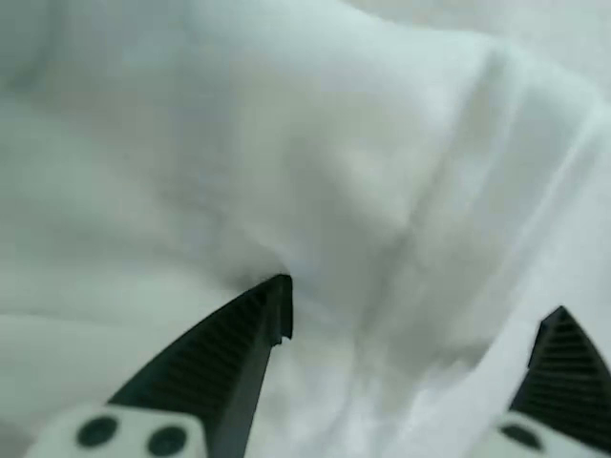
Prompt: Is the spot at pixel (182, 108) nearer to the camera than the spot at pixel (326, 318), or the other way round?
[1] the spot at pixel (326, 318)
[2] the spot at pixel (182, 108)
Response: [2]

